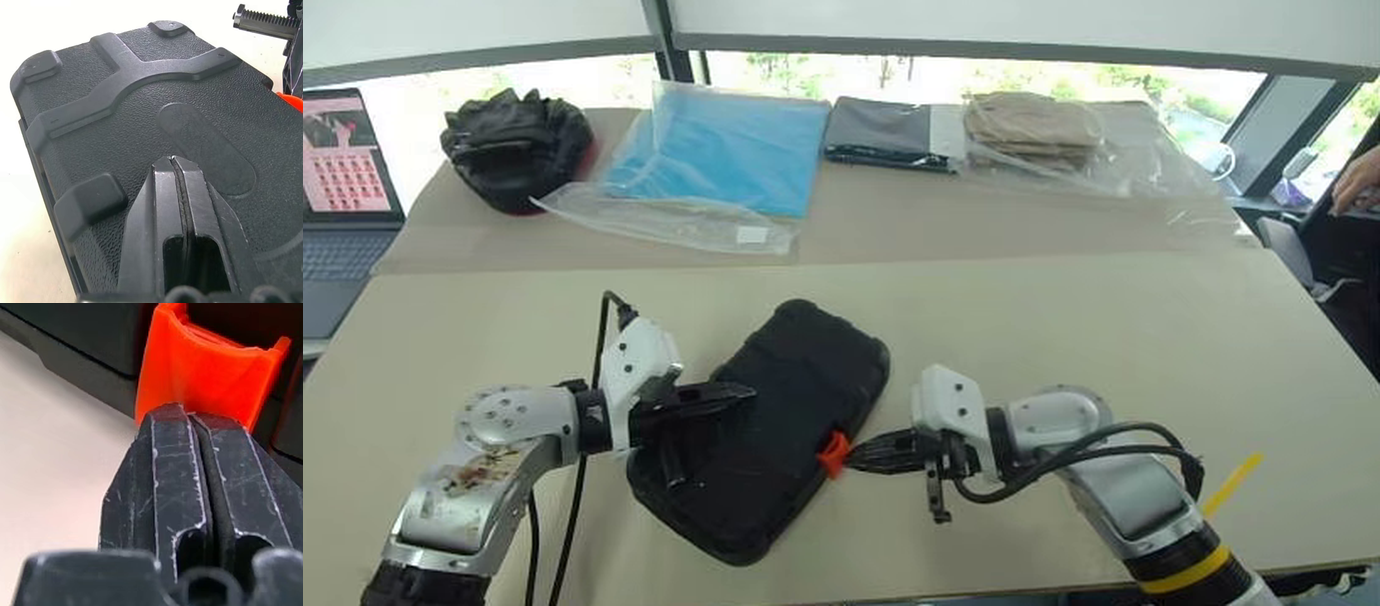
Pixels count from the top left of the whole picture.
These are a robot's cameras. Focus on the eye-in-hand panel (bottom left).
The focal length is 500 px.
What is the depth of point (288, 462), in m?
0.116
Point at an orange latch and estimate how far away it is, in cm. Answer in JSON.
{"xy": [211, 363], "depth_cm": 9.2}
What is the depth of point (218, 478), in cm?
7.1
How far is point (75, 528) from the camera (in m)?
0.138
